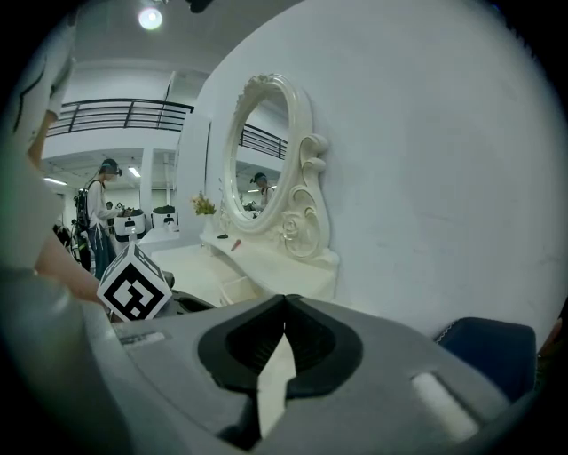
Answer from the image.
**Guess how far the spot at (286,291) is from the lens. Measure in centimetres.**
22 cm

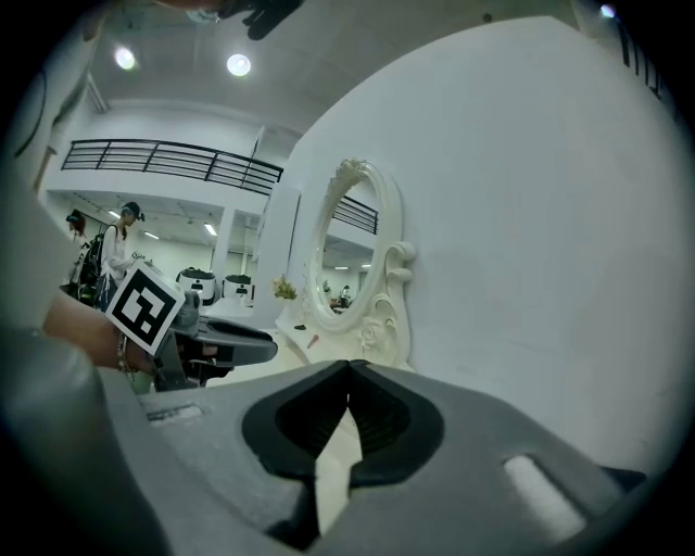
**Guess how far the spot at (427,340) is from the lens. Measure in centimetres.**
33 cm

